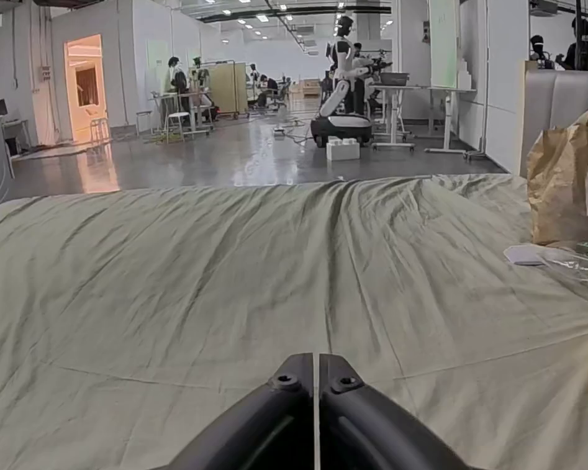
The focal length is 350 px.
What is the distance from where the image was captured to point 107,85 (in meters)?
6.030

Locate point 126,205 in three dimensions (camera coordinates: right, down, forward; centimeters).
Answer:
(-49.3, -8.1, 96.7)

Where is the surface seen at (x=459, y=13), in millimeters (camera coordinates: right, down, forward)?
(1917, -2577, 3263)

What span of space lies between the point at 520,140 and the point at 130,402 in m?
1.215

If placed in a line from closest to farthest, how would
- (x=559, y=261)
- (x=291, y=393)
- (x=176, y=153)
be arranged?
(x=291, y=393), (x=559, y=261), (x=176, y=153)

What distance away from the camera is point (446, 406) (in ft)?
1.027

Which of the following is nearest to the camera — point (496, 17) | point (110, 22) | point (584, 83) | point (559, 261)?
point (559, 261)

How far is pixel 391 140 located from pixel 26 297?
3.848 metres

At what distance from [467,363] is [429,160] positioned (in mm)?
3217

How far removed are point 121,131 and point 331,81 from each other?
462.5 cm

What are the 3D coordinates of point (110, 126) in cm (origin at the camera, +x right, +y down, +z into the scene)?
(-374.5, -211.1, 633.5)

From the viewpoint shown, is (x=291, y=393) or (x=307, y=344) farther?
(x=307, y=344)

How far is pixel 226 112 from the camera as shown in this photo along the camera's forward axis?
680.5cm

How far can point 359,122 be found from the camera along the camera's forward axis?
3.791 metres

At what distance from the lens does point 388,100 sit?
4.144 m

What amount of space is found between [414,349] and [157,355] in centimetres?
31.5

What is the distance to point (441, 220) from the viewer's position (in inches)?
28.64

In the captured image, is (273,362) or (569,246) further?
(569,246)

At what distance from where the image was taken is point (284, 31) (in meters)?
6.435

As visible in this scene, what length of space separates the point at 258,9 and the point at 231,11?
0.579m

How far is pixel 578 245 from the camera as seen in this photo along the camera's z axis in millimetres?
501

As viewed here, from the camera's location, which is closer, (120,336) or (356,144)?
(120,336)

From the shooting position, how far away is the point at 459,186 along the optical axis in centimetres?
92.7
